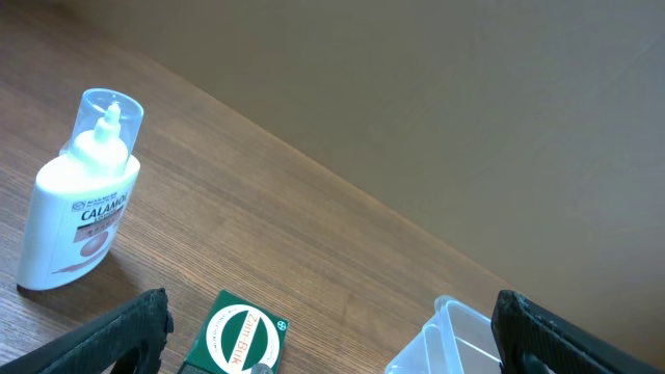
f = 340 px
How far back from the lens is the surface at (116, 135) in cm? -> 19.1 cm.
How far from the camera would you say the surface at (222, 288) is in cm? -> 29.5 cm.
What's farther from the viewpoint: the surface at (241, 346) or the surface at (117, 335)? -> The surface at (241, 346).
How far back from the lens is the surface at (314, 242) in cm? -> 42.5 cm.
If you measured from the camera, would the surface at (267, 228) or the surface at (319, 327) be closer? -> The surface at (319, 327).
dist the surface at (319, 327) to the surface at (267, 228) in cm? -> 13.1 cm.
